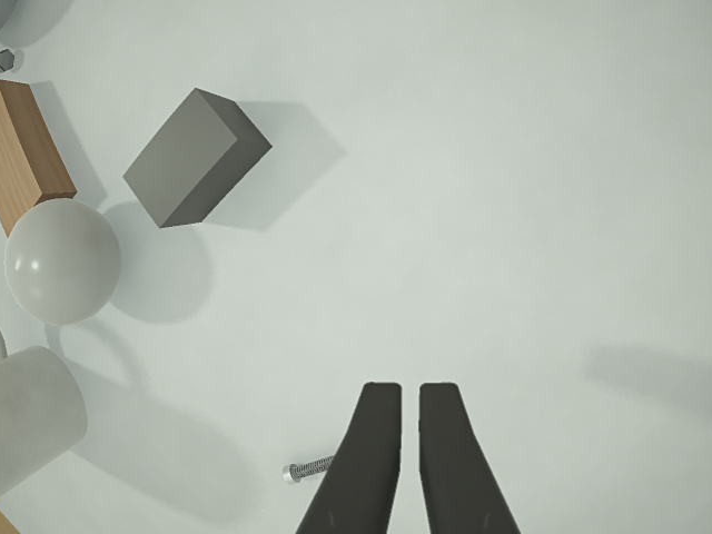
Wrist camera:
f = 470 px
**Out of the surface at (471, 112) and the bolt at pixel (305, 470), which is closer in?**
The surface at (471, 112)

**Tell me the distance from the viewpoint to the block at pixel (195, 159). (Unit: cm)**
16cm

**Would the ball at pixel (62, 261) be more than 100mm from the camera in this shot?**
Yes

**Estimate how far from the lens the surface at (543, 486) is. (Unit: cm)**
18cm

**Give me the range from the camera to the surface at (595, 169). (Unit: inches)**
6in

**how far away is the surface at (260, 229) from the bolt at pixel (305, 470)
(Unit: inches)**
4in

